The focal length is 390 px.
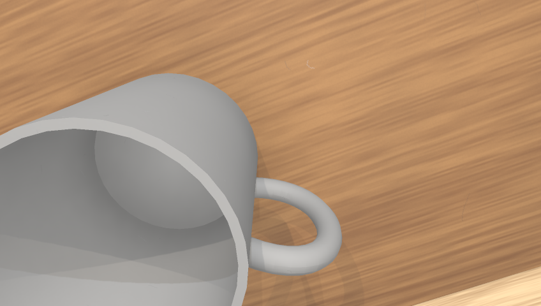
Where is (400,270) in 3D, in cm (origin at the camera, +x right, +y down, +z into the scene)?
(7.8, 7.0, 23.4)

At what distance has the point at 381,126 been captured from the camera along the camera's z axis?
0.679ft

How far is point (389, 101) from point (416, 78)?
17 millimetres

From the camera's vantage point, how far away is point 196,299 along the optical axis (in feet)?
0.506

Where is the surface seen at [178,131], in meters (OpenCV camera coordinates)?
(-0.027, -0.006, 0.116)

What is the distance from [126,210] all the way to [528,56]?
0.224 metres

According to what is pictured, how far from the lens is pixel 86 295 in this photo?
0.512 feet

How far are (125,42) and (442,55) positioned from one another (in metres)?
0.157

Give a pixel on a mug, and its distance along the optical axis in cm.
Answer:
(143, 202), 21.6 cm

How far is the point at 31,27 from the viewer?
0.191m

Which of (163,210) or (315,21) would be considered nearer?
(315,21)

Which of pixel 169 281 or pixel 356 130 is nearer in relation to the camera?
pixel 169 281

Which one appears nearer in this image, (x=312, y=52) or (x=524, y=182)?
(x=312, y=52)

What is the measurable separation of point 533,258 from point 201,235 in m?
0.194

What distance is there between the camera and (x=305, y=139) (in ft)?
0.686

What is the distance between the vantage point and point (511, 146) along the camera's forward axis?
21.1 centimetres

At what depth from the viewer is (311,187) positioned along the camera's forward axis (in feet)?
0.714

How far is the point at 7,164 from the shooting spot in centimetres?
12.6
